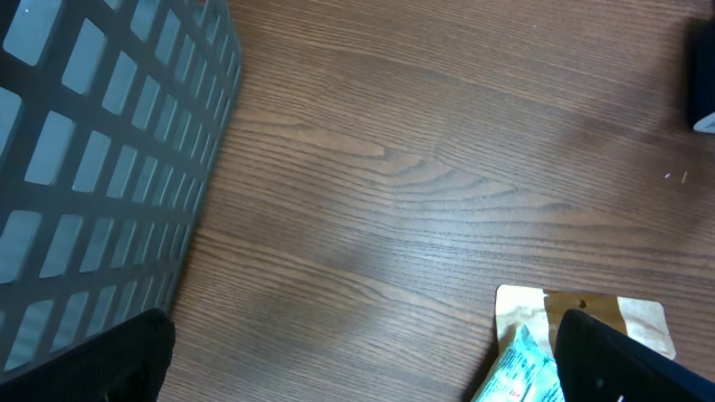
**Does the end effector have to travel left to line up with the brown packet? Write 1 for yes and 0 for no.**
0

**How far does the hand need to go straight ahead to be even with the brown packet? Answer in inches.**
About 7.4 in

